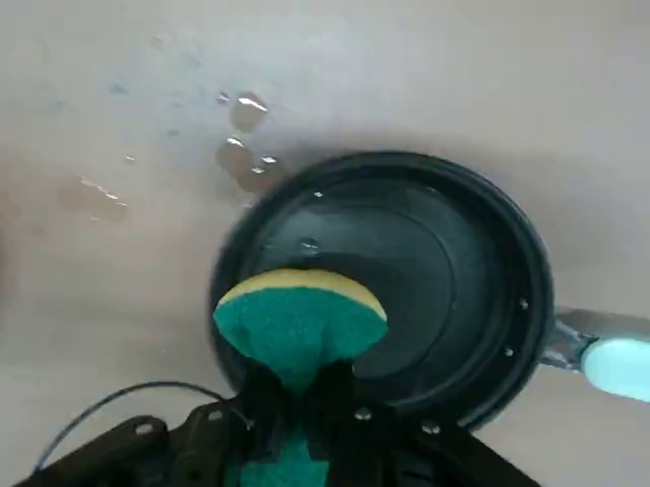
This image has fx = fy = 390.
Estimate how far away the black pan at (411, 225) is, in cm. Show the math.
Physical size ≈ 15.1 cm
Edges: (262, 201), (542, 347)
Size in the image = √((542 − 262)² + (347 − 201)²) = 316 px
Distance from the camera = focal length × physical size / size in the image = 390 × 15.1 / 316 = 18.6 cm
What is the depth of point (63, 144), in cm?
19.4
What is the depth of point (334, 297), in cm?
13.0
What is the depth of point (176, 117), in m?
0.19
